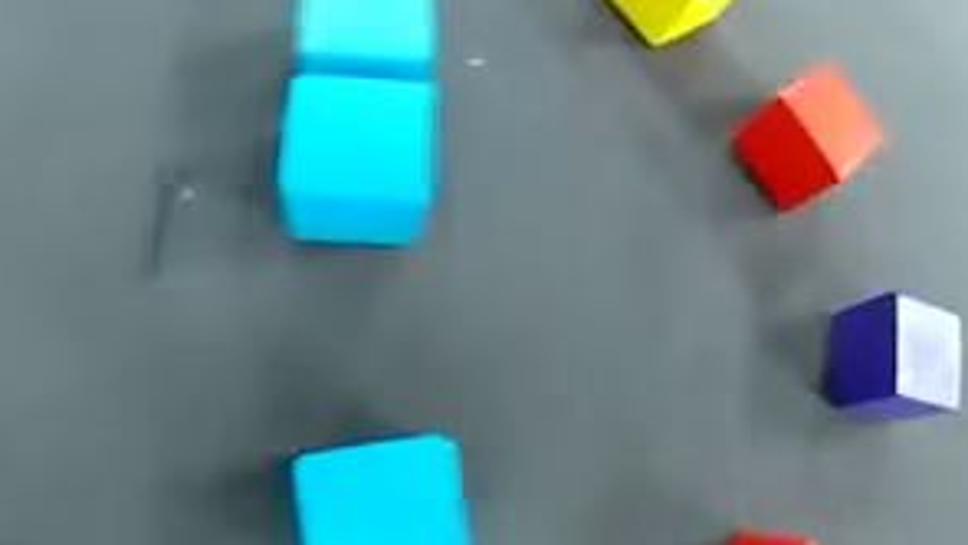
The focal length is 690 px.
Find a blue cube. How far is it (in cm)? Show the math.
Pixel: (382, 507)
Edges: (299, 533), (465, 507)
Span in the image = √((465 - 299)² + (533 - 507)²) = 168 px
Actual span ≈ 3.2 cm
Depth = focal length × actual span / span in the image = 690 × 3.2 / 168 = 13.1 cm
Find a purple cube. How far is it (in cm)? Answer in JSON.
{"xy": [894, 366], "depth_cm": 14.9}
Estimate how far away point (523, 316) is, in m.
0.170
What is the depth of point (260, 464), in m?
0.159
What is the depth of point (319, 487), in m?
0.130
